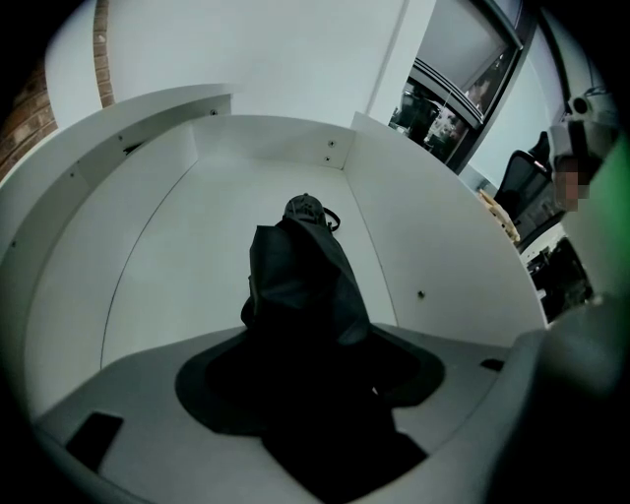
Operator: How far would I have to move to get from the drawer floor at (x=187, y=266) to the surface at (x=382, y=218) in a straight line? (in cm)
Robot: 20.8 cm
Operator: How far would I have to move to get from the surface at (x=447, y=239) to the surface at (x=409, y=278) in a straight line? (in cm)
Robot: 4.7 cm
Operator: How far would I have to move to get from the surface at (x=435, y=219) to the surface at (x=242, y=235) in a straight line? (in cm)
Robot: 17.4 cm
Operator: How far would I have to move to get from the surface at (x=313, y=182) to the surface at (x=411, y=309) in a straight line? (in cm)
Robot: 21.7 cm
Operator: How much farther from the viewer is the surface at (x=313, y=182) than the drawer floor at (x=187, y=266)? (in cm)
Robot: 11.3 cm
